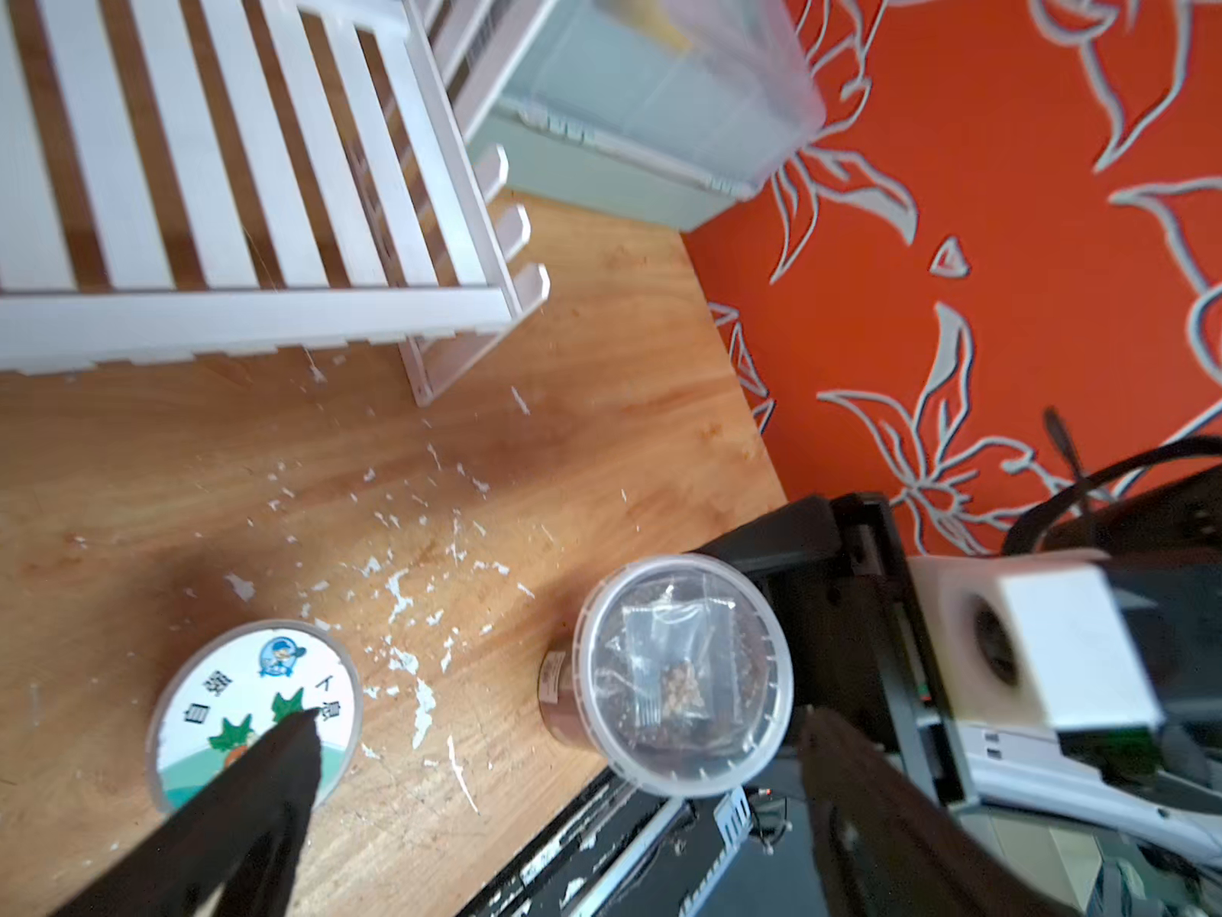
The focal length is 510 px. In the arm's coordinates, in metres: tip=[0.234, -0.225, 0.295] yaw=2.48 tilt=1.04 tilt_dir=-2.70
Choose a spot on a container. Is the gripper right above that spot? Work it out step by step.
Container: at (269, 670)
Where the gripper would land: (269, 701)
Gap right in the image ≈ -0.017 m
Gap up in the image ≈ 0.014 m
Image right, in the arm's axes = (cos(yaw), sin(yaw)) = (cos(2.48), sin(2.48)) = (-0.789, 0.614)
Image up, in the arm's axes = (-sin(yaw), cos(yaw)) = (-0.614, -0.789)
Move = gap right × image right + gap up × image up = -0.017 × (-0.789, 0.614) + 0.014 × (-0.614, -0.789) = (0.005, -0.021) m
Target = tip + move = (0.234, -0.225) + (0.005, -0.021) = (0.239, -0.246) m
Distance to move = √(0.005² + (-0.021)²) = 0.022 m
Lined up (within 0.02 m)? 0.022 ≥ 0.02, so no
